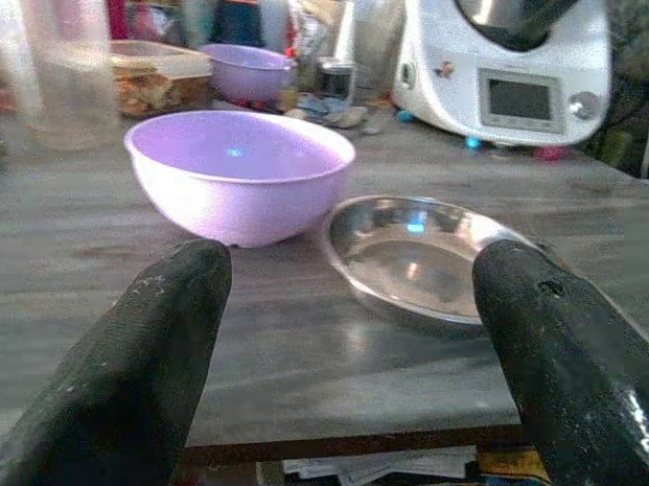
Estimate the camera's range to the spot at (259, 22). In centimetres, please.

67.1 cm.

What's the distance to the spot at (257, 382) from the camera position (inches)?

7.2 in.

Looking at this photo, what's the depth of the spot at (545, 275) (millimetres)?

77 mm.

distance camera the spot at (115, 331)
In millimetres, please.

62 mm.

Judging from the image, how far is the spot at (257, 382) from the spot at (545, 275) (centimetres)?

13.7 cm.

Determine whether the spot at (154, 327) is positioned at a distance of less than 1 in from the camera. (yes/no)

No.

